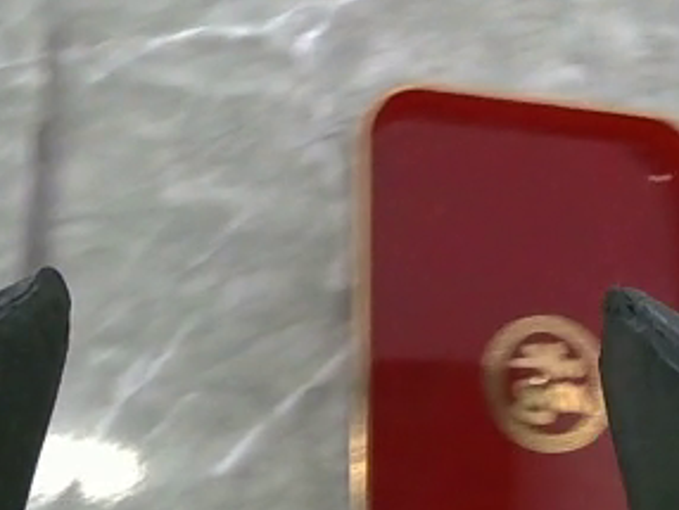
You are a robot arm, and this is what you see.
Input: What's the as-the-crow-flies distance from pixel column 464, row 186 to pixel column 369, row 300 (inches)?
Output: 2.7 inches
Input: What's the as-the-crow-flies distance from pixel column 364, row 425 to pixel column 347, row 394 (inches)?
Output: 0.5 inches
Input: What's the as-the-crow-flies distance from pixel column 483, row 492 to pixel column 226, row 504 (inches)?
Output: 3.9 inches
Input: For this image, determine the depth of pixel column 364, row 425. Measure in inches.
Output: 14.1 inches
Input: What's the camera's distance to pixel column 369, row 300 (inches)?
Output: 14.6 inches
